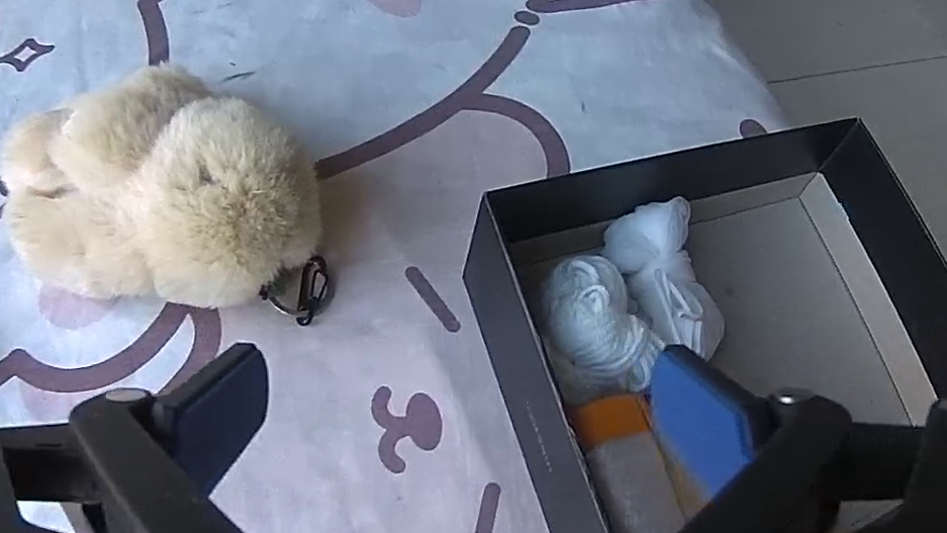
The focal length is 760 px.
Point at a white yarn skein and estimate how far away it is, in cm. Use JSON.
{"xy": [588, 322], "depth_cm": 27.1}
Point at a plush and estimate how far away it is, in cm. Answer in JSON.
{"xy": [161, 185], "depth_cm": 26.6}
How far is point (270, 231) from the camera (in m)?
0.275
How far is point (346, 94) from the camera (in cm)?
38.5
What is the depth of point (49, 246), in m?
0.279
